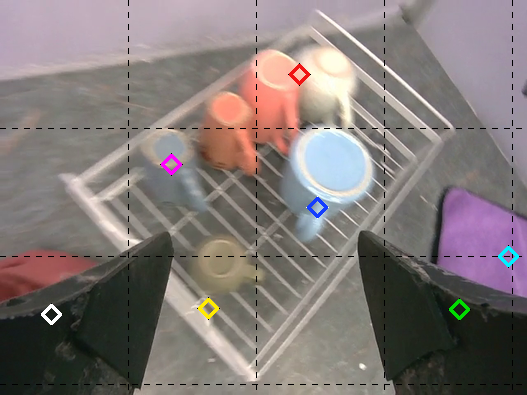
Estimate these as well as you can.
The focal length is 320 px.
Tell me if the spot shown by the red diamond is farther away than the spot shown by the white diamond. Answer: Yes.
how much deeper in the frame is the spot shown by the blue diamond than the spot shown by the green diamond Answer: ~28.6cm.
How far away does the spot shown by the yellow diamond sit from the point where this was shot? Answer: ~40.4cm.
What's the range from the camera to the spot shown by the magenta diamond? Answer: ~32.3cm.
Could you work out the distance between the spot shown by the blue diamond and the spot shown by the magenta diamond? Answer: ~16.1cm.
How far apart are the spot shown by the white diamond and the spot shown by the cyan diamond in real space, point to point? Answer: ~64.1cm.
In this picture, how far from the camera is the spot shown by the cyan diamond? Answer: ~52.5cm.
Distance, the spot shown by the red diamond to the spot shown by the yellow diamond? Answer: ~30.9cm.
